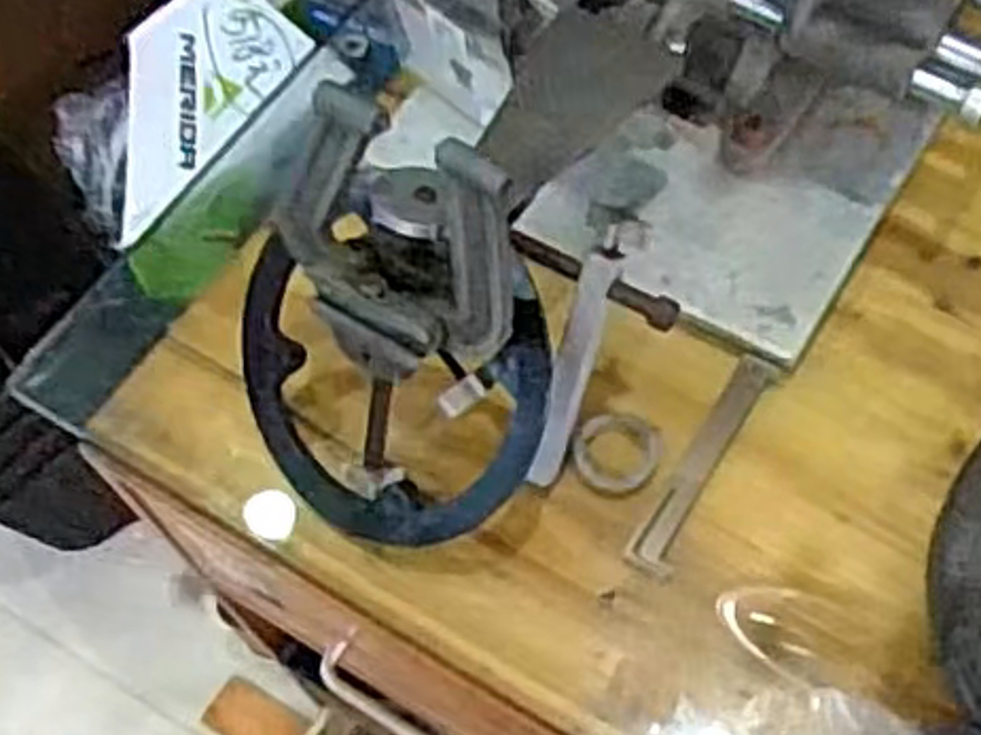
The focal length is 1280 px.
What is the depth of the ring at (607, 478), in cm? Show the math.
Opposite edges: (569, 454), (665, 454)
True size across the view ≈ 5.0 cm
Size in the image = 665 - 569 = 96 px
Depth = focal length × true size / size in the image = 1280 × 5.0 / 96 = 66.7 cm
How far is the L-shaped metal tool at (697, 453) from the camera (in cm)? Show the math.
Opposite edges: (765, 359), (640, 569)
True size across the view ≈ 12.7 cm
Size in the image = √((765 - 640)² + (569 - 359)²) = 244 px
Depth = focal length × true size / size in the image = 1280 × 12.7 / 244 = 66.6 cm
